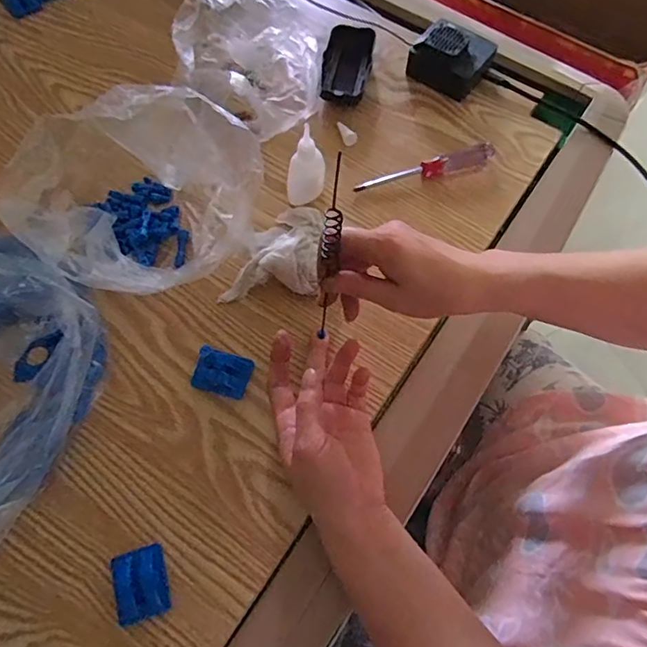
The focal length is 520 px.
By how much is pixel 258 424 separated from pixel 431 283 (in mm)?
180

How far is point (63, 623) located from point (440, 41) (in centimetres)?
62.3

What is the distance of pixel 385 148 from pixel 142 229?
10.37 inches

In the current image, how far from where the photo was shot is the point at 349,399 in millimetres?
417

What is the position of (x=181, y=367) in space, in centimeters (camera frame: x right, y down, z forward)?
(-11.8, 3.6, 44.2)

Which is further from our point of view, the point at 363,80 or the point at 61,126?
the point at 363,80

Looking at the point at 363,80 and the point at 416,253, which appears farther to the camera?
the point at 363,80

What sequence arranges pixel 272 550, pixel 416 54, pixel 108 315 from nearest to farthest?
pixel 272 550, pixel 108 315, pixel 416 54

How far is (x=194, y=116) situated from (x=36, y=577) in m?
0.38

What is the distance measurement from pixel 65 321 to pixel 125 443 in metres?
0.10

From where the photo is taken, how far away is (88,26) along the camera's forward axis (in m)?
0.62

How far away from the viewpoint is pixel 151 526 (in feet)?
1.27

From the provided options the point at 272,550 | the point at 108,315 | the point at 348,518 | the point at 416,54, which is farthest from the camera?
the point at 416,54

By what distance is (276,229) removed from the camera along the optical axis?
499 millimetres

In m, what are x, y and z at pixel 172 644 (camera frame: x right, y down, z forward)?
(-0.100, 0.215, 0.358)

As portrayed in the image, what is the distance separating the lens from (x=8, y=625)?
36.5 cm

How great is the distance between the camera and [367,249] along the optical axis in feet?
1.16

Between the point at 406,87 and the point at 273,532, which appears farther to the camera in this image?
the point at 406,87

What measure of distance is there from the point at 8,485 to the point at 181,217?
0.883 ft

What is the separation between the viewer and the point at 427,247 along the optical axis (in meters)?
0.35

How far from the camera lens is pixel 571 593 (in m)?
0.34

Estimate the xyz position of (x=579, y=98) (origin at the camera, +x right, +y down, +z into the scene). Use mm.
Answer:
(299, -262, 592)

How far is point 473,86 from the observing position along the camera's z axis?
58.4 cm
